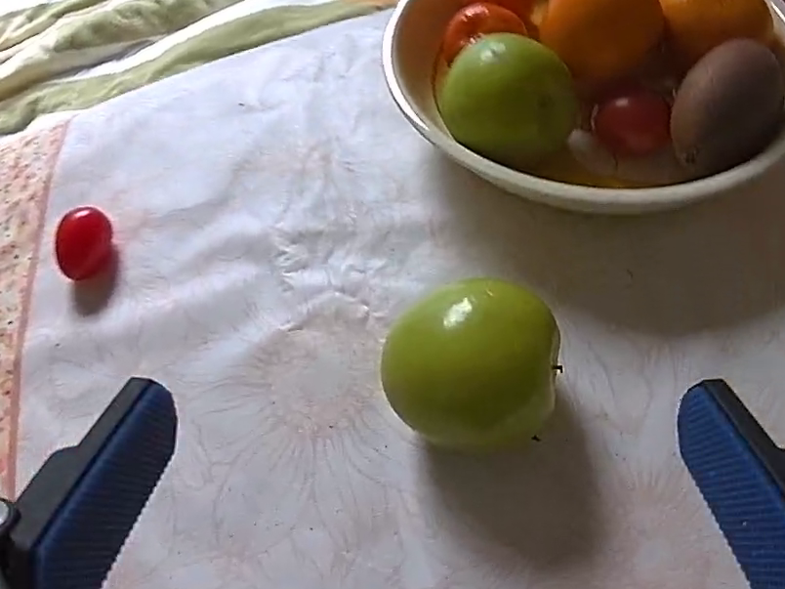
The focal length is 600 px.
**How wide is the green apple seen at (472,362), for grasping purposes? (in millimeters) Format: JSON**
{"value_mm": 53}

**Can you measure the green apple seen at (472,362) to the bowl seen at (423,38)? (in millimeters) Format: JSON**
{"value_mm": 180}

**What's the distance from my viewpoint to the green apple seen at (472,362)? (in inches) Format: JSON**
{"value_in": 6.3}

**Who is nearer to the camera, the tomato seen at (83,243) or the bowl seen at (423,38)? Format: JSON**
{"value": "tomato"}

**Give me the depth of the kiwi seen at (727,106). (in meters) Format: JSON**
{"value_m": 0.200}

